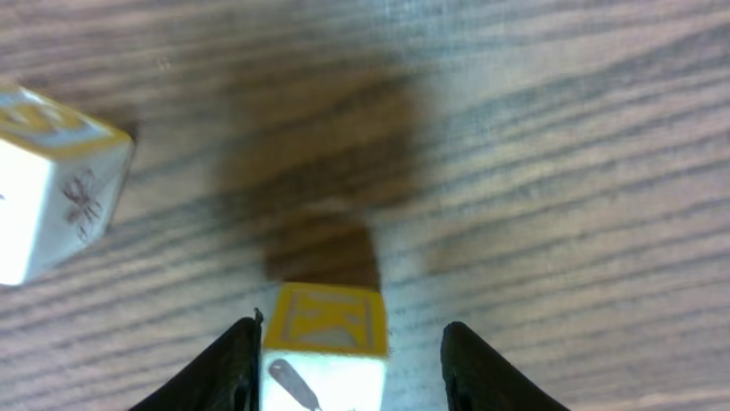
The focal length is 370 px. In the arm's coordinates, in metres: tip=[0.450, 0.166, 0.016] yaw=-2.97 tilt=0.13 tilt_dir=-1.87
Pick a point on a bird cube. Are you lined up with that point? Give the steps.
Bird cube: pixel (325, 341)
Where the gripper would land: (360, 339)
Gap right in the image ≈ -0.008 m
Gap up in the image ≈ 0.006 m
Image right, in the arm's axes = (cos(yaw), sin(yaw)) = (cos(-2.97), sin(-2.97)) = (-0.985, -0.171)
Image up, in the arm's axes = (-sin(yaw), cos(yaw)) = (0.171, -0.985)
Move = gap right × image right + gap up × image up = -0.008 × (-0.985, -0.171) + 0.006 × (0.171, -0.985) = (0.009, -0.005) m
Target = tip + move = (0.450, 0.166) + (0.009, -0.005) = (0.459, 0.161) m
Distance to move = √(0.009² + (-0.005)²) = 0.010 m
Lined up (within 0.02 m)? 0.010 < 0.02, so yes
